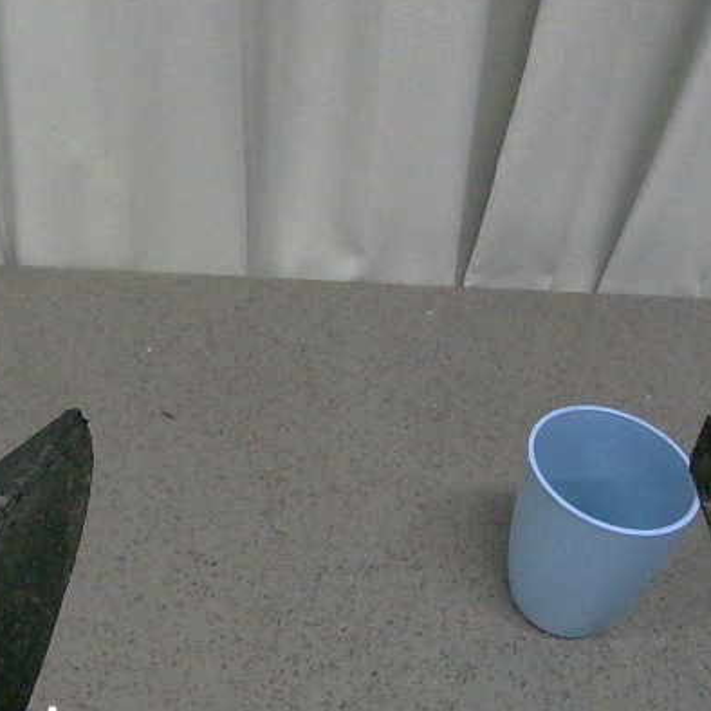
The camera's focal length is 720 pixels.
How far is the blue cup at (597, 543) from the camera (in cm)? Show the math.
Physical span ~ 11.9 cm
Opposite edges: (576, 636), (627, 415)
Span in pixels = sqrt((627 - 576)**2 + (636 - 415)**2) = 227 px
Depth = focal length * physical span / span in pixels = 720 * 11.9 / 227 = 37.7 cm
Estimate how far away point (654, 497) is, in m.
0.366
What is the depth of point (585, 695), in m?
0.357
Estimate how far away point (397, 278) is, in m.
0.657
